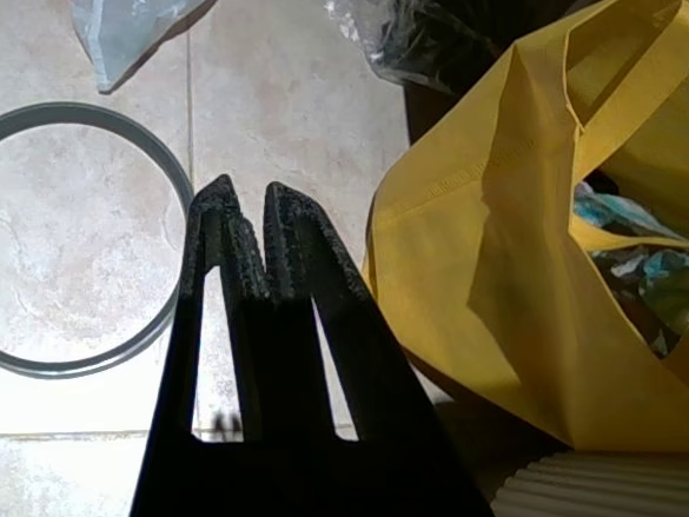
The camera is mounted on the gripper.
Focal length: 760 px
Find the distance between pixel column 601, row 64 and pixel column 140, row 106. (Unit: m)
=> 0.411 m
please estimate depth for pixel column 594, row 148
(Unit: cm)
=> 52.3 cm
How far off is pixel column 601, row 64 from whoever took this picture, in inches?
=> 19.3 in
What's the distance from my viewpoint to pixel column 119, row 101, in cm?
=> 70.5 cm
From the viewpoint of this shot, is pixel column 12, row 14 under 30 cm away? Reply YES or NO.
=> NO
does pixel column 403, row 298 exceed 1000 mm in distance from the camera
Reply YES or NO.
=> NO
